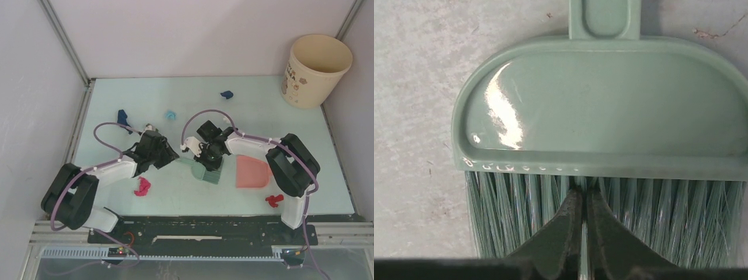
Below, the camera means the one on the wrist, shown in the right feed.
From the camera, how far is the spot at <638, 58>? It's 11.8 centimetres away.
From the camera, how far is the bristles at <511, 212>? It's 15.4 centimetres away.
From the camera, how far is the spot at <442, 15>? It's 12.7 centimetres away.
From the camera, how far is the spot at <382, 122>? It's 15.1 centimetres away.
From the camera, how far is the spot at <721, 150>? It's 12.8 centimetres away.
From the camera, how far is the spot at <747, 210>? It's 14.1 centimetres away.
